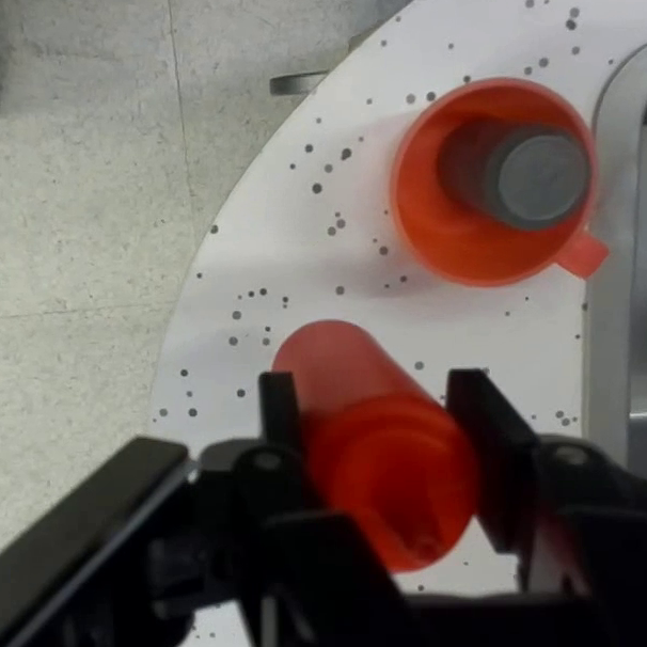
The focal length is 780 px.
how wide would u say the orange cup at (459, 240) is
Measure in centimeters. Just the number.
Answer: 5.3
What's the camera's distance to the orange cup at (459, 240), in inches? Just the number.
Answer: 8.8
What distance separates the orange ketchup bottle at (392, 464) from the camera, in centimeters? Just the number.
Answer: 13.6
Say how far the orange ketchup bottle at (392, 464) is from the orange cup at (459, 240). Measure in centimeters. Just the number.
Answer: 10.6
